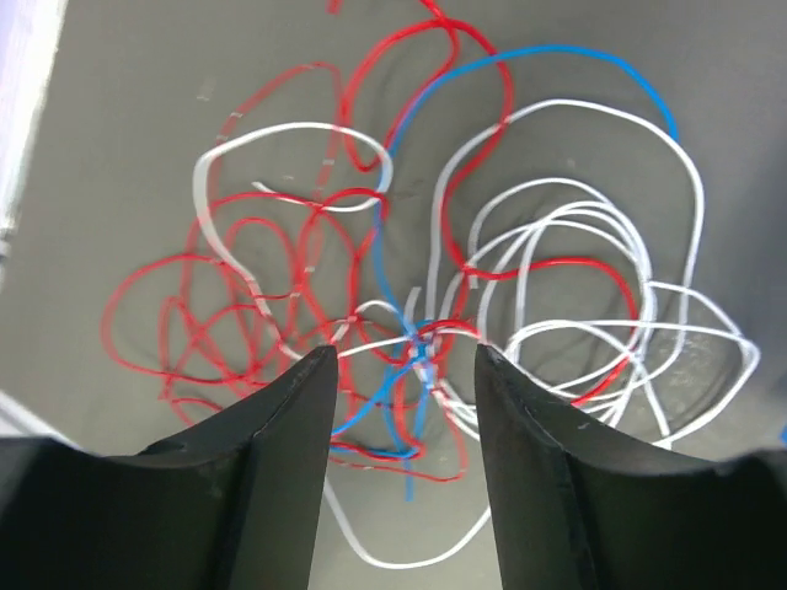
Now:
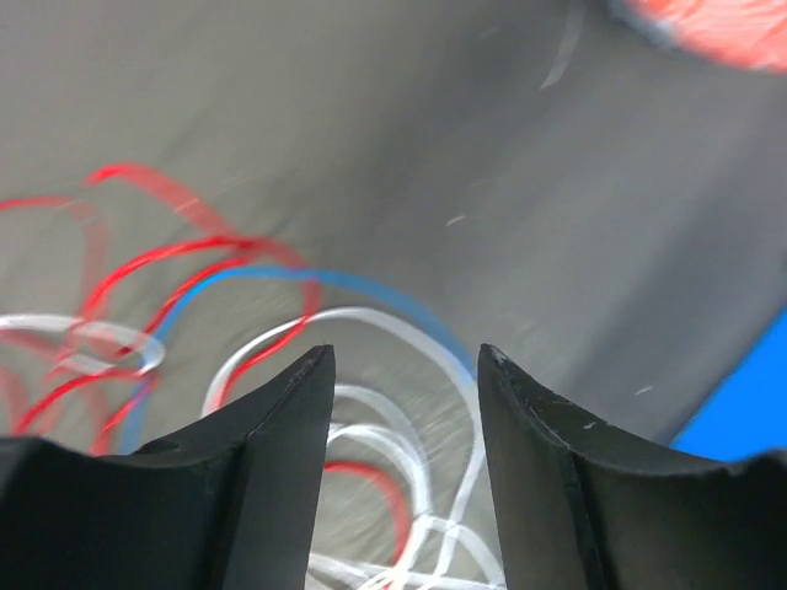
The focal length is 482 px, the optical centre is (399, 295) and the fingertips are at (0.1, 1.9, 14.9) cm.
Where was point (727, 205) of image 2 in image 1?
out of view
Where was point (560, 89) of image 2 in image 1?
out of view
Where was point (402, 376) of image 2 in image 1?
[608, 155]
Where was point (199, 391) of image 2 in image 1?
[424, 215]
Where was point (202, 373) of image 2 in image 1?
[424, 197]
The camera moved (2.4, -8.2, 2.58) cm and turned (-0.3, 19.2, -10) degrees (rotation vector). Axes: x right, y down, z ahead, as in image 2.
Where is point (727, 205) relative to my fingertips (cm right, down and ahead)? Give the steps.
In image 1: out of view, so can't triangulate
Depth by eye ≈ 17.8 cm
Right of the camera ≈ 12.3 cm
Down from the camera ≈ -3.4 cm
Offset = (right, down, depth) - fingertips = (12.3, -3.4, 17.8) - (0.1, 1.9, 14.9) = (12.2, -5.3, 2.9) cm
Between the fingers? no
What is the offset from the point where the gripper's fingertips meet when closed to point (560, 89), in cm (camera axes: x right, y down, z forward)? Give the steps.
In image 1: out of view, so can't triangulate
Depth by eye ≈ 16.7 cm
Right of the camera = (x - centre x) × depth / focal length = (560 - 399) × 16.7 / 482 = 5.6 cm
Down from the camera = (y - centre y) × depth / focal length = (89 - 295) × 16.7 / 482 = -7.1 cm
Offset = (right, down, depth) - fingertips = (5.6, -7.1, 16.7) - (0.1, 1.9, 14.9) = (5.5, -9.0, 1.8) cm
Between the fingers? no
